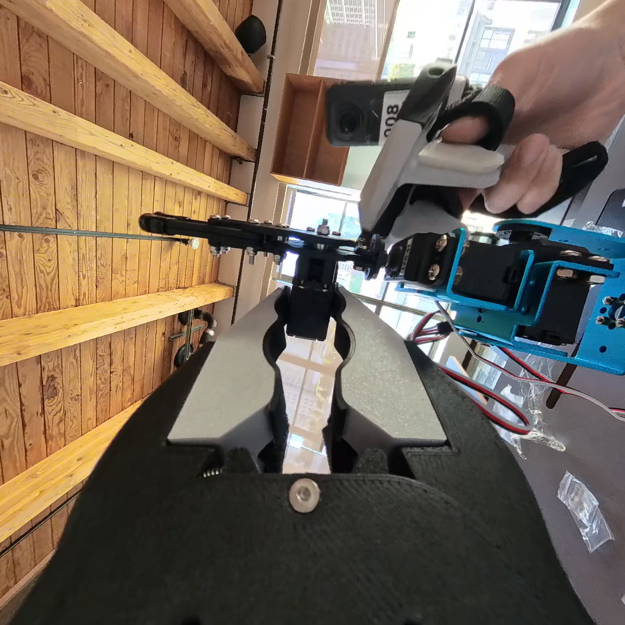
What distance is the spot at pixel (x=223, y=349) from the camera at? 0.3 feet.
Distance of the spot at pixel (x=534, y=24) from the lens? 8.7 feet.
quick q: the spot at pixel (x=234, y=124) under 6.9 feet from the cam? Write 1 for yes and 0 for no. 0
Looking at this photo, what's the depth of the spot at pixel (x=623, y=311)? 0.4 feet.
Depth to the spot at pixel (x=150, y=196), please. 7.6 feet.
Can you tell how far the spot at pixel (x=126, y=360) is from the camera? 8.4 feet.
